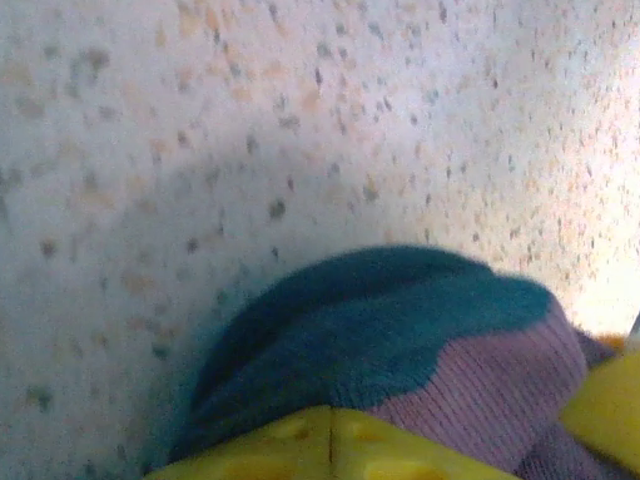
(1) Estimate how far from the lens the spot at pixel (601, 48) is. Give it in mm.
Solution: 172 millimetres
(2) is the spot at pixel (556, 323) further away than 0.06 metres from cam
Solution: Yes
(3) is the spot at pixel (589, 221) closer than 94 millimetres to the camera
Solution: No
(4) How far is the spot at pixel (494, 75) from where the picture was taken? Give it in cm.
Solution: 12.8 centimetres
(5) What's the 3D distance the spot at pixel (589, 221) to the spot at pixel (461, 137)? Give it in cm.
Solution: 9.4 centimetres
